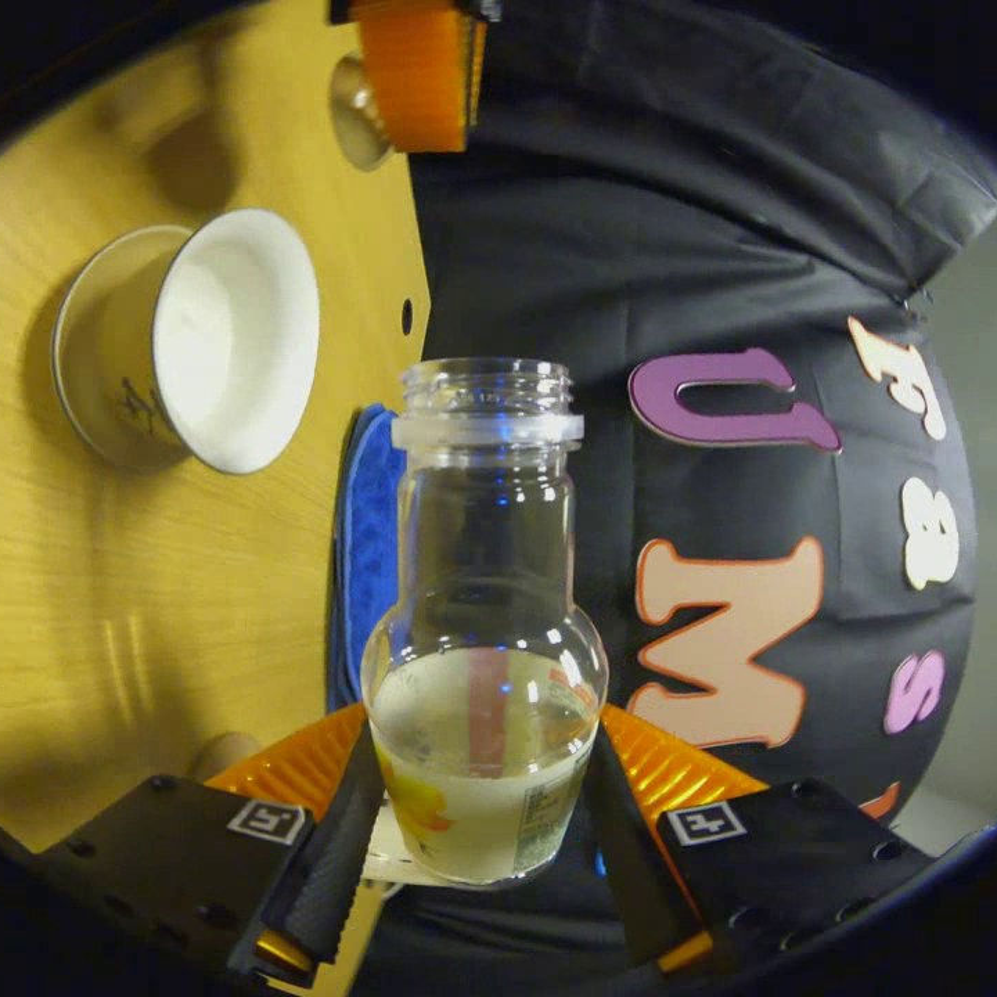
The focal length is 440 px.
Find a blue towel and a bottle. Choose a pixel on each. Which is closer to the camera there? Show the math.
Blue towel: pixel (364, 531), depth ≈ 35.9 cm
Bottle: pixel (482, 655), depth ≈ 9.2 cm
Comparison: 9.2 < 35.9
Closer to the camera: bottle
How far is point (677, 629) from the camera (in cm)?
52.9
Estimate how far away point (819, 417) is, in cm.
60.1
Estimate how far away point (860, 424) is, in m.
0.615
